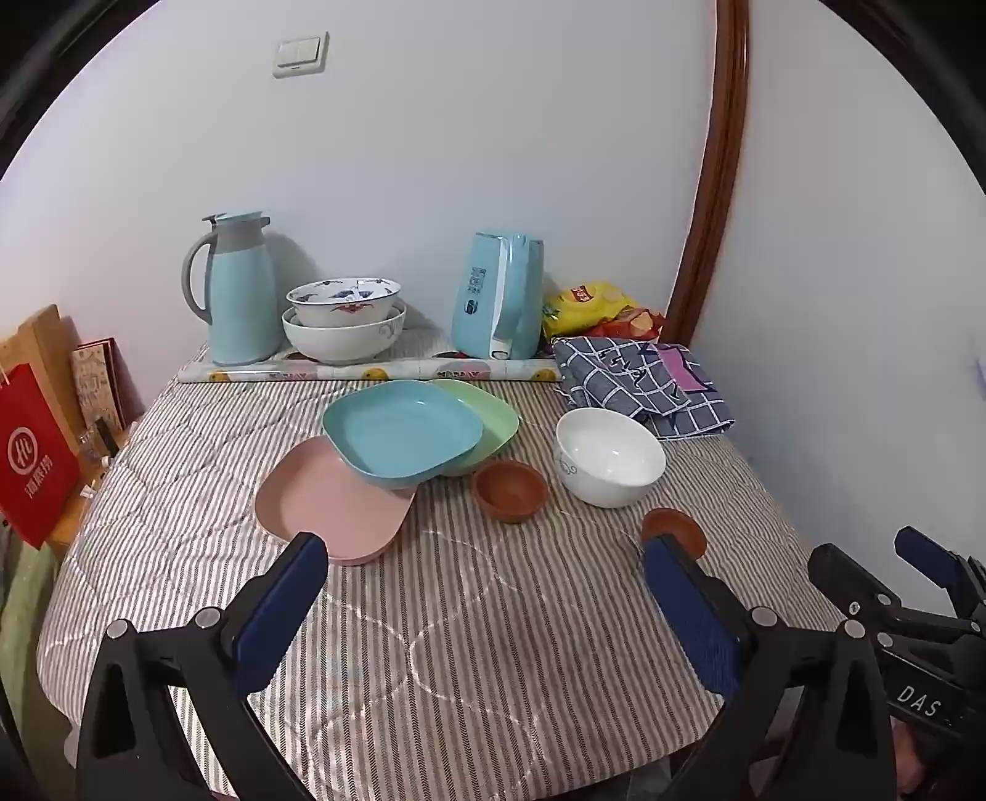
Is the blue kettle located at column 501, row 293 narrower than 20 cm or not?
(A) Yes
(B) No
(A)
Seen from the camera, does the blue kettle appear farther or closer than the pink plate located at column 313, row 493?
(A) closer
(B) farther
(B)
If the blue kettle stays put, which way does the pink plate located at column 313, row 493 go to reach it, right or left?
(A) left
(B) right
(B)
The pink plate located at column 313, row 493: which way does the green plate located at column 498, row 415 have to move to get there, right or left?
(A) left
(B) right
(A)
Pick up or down. In the frame, which way is the pink plate located at column 313, row 493 from the blue kettle?
(A) down
(B) up
(A)
Where the blue plate located at column 399, row 432 currently is, that's where the green plate located at column 498, row 415 should go; what's the move in the camera's left/right, up/down and forward/back directions?
(A) 10.5 cm left, 1.9 cm down, 7.1 cm back
(B) 10.5 cm right, 1.9 cm down, 7.1 cm back
(A)
